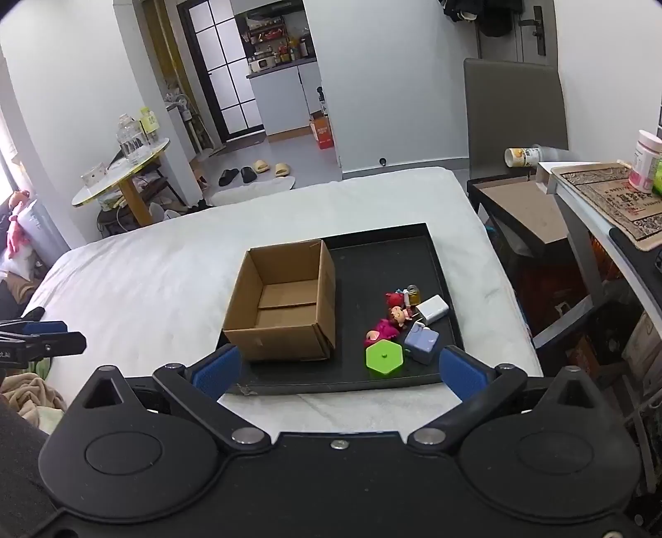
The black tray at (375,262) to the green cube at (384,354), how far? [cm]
Approximately 24.6 cm
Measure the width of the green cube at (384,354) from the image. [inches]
Approximately 2.1 in
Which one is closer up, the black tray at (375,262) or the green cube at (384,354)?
The green cube
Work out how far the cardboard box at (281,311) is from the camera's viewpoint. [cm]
Approximately 57.1 cm
